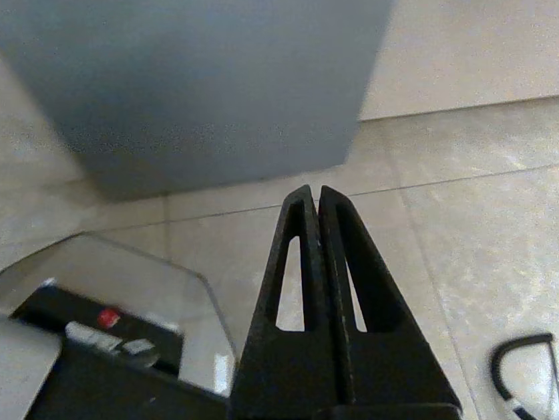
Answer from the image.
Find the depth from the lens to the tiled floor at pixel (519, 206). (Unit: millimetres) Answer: About 1104 mm.
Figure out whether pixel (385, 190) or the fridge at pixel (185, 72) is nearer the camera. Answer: It's the fridge at pixel (185, 72).
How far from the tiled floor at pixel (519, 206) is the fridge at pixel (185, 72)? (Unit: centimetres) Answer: Looks like 88.7 cm.
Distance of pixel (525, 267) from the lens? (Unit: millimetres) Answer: Roughly 1036 mm from the viewpoint.
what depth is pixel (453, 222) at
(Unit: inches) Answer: Roughly 42.8 in.
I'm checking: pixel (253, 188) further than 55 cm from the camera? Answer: yes
